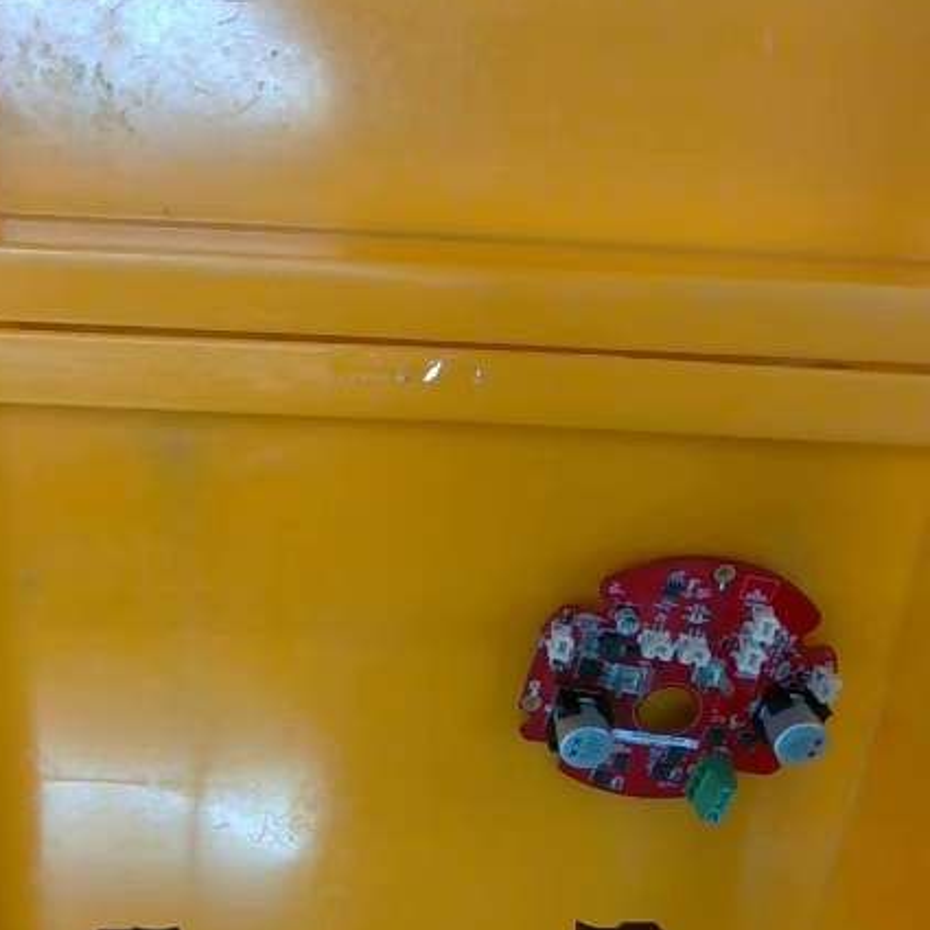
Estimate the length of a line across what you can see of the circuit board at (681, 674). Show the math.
Real size ≈ 8.5 cm
Endpoints: (525, 714), (804, 644)
Apparent size = √((804 - 525)² + (714 - 644)²) = 288 px
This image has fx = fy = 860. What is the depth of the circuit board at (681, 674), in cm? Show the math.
Distance = focal length × real size / apparent size = 860 × 8.5 / 288 = 25.4 cm
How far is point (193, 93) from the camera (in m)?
0.214
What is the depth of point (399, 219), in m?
0.224
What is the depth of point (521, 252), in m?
0.225
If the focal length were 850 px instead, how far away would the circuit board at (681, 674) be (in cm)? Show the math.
Distance = focal length × real size / apparent size = 850 × 8.5 / 288 = 25.1 cm
